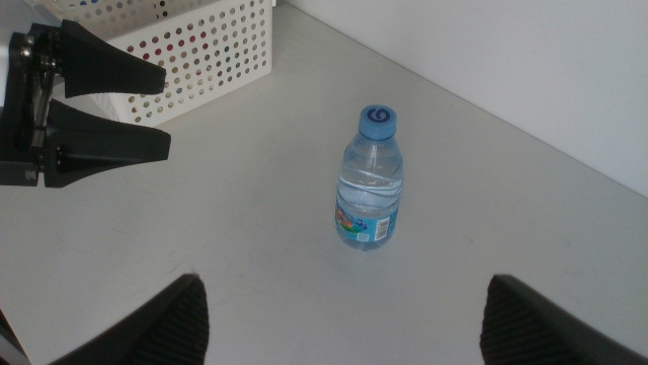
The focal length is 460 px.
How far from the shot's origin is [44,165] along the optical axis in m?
0.269

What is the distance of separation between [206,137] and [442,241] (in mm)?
332

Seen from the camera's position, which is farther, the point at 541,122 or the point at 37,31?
the point at 541,122

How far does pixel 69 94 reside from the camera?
1.105ft

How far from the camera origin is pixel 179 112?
0.621 m

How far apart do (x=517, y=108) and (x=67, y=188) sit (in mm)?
585

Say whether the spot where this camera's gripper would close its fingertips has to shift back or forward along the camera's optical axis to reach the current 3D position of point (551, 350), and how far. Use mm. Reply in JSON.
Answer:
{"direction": "back", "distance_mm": 33}

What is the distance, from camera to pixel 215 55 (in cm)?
60.8

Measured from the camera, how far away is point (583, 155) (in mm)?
598

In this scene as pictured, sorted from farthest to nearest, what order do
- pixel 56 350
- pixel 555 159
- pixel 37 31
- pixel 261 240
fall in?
pixel 555 159, pixel 261 240, pixel 56 350, pixel 37 31

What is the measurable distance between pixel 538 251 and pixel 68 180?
1.475 ft

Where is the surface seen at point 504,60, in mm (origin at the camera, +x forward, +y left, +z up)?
(604, -237, 159)

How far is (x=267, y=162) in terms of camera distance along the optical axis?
1.911ft

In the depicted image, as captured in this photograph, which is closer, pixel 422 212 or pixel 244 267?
pixel 244 267

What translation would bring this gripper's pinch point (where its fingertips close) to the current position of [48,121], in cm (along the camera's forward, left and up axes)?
(14.9, 16.7, 6.7)

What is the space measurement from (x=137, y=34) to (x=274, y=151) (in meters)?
0.208

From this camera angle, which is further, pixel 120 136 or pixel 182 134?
pixel 182 134

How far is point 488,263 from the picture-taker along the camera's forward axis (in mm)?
486

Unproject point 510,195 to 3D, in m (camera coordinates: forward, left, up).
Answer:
(0.553, -0.225, -0.016)

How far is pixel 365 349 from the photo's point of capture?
419mm

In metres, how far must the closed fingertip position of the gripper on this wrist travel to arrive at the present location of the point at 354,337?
0.329

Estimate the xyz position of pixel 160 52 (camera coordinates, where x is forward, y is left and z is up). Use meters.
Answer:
(0.537, 0.191, 0.151)

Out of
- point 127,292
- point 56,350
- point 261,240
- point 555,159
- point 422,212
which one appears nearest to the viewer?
point 56,350

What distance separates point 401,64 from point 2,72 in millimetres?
583

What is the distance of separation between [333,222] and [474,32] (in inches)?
12.73

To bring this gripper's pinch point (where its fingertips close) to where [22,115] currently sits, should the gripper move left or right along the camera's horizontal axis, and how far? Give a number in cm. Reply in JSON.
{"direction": "left", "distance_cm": 18.3}

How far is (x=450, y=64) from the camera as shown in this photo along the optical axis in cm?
67.0
